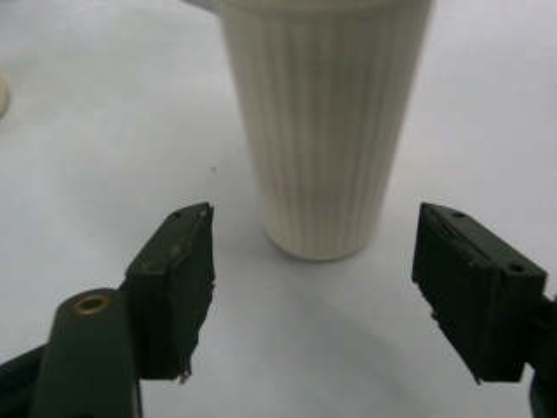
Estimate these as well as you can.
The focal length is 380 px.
camera to point (86, 227) distance pls
Tell me briefly. Close to 0.186 m.
How far does point (328, 391) lie from the point of view of this shot? Answer in a sentence. It's roughly 0.138 m from the lens.
Point (239, 173) is how far from the camera? Tell me briefly. Around 0.195 m.
